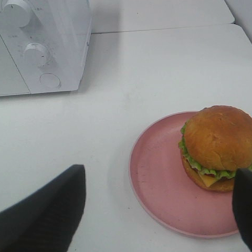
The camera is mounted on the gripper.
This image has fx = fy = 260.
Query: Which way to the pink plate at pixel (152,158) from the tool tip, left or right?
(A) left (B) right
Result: (A)
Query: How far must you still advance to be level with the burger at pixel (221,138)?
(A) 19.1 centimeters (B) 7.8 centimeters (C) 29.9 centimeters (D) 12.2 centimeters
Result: (A)
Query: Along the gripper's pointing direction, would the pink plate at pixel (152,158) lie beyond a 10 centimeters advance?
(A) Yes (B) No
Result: (A)
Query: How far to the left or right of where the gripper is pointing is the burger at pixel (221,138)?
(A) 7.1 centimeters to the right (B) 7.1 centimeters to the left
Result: (A)
